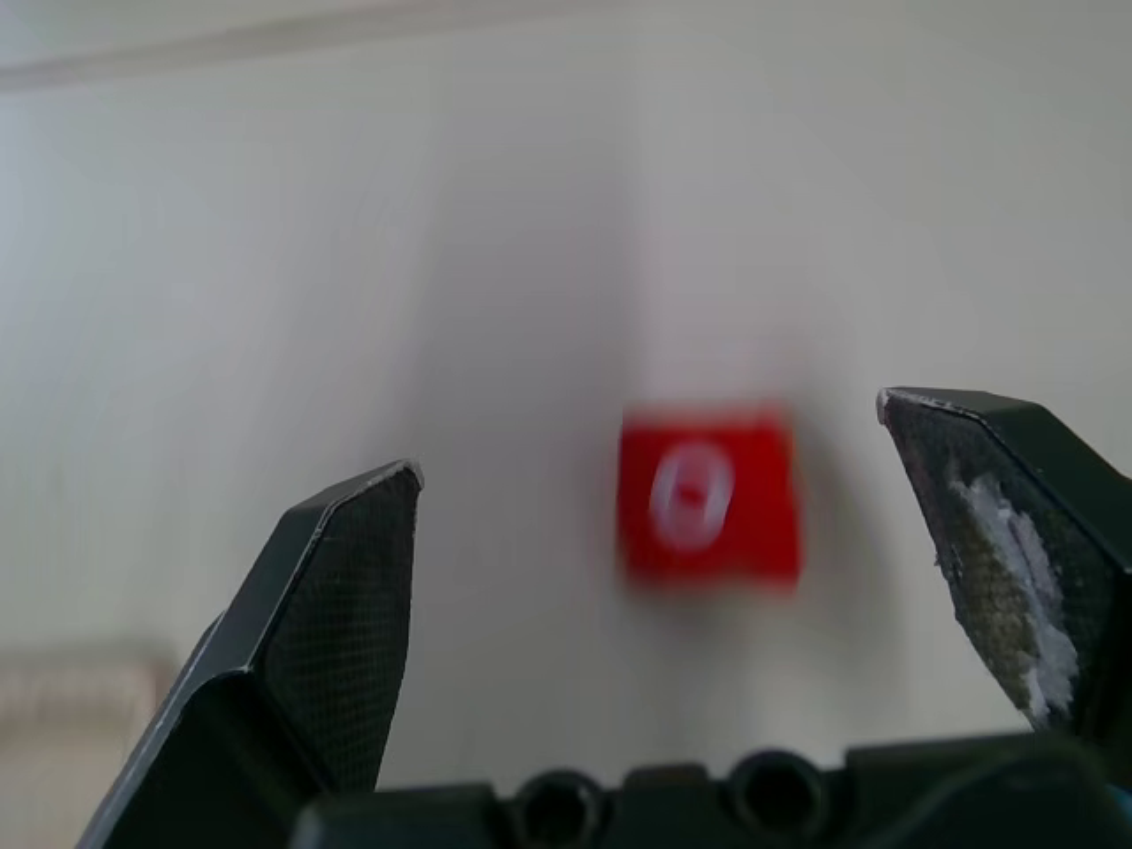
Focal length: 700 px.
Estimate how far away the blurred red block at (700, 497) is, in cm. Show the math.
True span ≈ 2.8 cm
Edge pixels: (619, 497), (795, 497)
Span in the image = 795 − 619 = 176 px
Depth = focal length × true span / span in the image = 700 × 2.8 / 176 = 11.1 cm
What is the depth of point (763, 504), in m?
0.11
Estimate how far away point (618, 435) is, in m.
0.12
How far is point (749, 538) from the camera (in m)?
0.11
